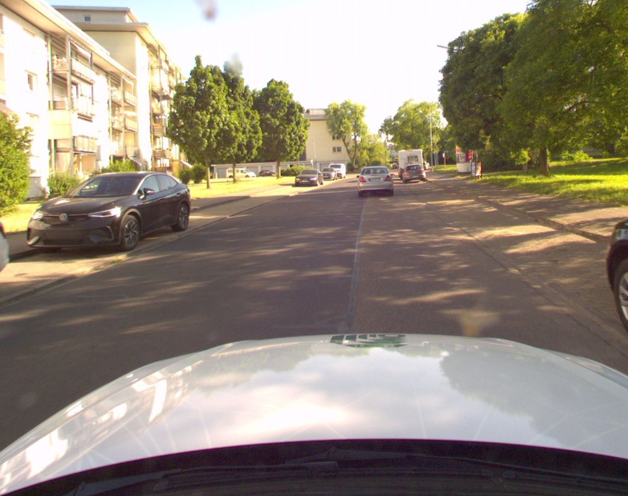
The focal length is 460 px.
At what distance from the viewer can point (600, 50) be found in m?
12.9

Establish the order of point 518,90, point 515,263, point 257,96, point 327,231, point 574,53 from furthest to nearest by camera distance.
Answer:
point 257,96, point 518,90, point 574,53, point 327,231, point 515,263

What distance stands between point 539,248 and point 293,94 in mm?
51309

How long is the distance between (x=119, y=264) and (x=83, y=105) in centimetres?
3143

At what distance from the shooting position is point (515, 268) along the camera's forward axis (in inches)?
259

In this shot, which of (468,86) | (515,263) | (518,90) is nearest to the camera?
(515,263)

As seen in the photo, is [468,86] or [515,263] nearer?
[515,263]

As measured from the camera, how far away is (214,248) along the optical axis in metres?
9.65

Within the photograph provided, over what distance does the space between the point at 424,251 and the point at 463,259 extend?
941mm

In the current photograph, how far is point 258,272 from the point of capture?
706 centimetres

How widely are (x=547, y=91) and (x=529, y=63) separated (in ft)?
9.53

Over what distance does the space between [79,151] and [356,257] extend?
110 feet

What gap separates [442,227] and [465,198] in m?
8.18

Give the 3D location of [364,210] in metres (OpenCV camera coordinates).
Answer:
(1.78, -1.29, 15.66)

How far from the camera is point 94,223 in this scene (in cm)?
950

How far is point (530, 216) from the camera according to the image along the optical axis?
11.4 meters

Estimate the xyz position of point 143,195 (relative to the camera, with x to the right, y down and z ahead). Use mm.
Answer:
(-3786, -1218, 10811)

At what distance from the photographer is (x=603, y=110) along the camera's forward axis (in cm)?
1288

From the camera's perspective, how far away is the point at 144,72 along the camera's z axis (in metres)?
54.4

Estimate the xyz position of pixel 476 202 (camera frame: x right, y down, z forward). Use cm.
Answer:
(589, -158, 1605)

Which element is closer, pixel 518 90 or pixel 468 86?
pixel 518 90

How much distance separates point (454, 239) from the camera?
30.2 feet

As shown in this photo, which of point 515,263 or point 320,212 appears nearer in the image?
point 515,263
